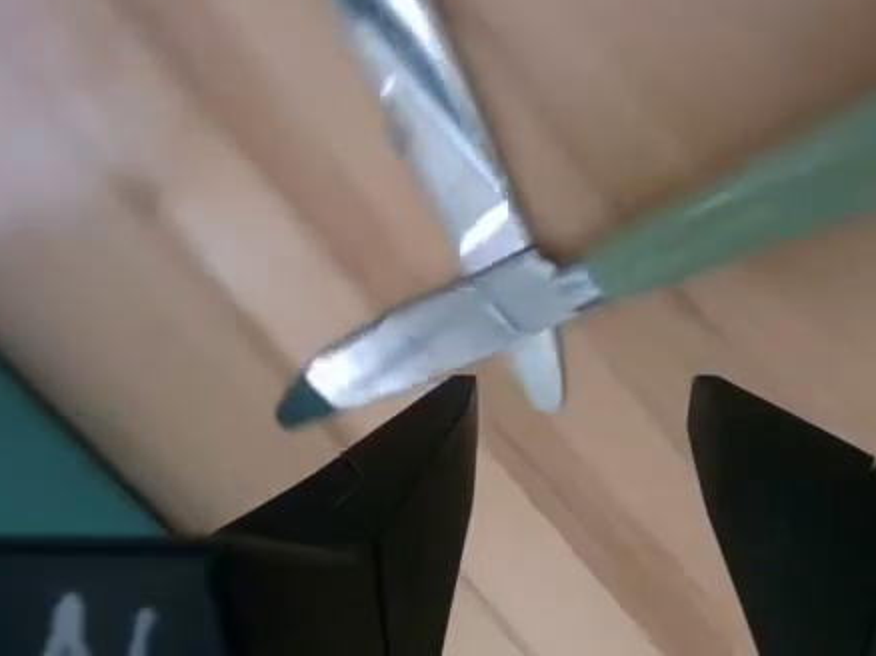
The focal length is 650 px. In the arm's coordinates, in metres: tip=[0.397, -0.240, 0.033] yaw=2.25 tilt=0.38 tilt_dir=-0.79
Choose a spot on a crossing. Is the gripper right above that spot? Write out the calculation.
Crossing: pixel (515, 301)
Spot straight below the gripper: (640, 328)
Error right in the image ≈ -0.029 m
Error up in the image ≈ 0.002 m
Image right, in the arm's axes = (cos(yaw), sin(yaw)) = (cos(2.25), sin(2.25)) = (-0.628, 0.778)
Image up, in the arm's axes = (-sin(yaw), cos(yaw)) = (-0.778, -0.628)
Move = error right × image right + error up × image up = -0.029 × (-0.628, 0.778) + 0.002 × (-0.778, -0.628) = (0.017, -0.024) m
New position = tip + move = (0.397, -0.240) + (0.017, -0.024) = (0.414, -0.264) m
Length of the move = √(0.017² + (-0.024)²) = 0.029 m
Lined up (within 0.02 m)? 0.029 ≥ 0.02, so no
